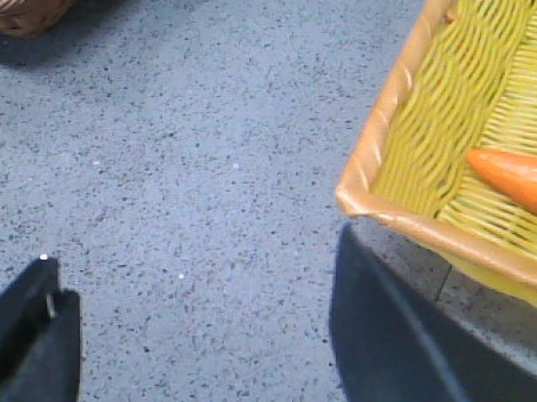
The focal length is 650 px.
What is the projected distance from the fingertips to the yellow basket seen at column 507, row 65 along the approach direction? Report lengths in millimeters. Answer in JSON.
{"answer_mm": 268}
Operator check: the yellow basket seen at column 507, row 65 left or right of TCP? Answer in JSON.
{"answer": "right"}
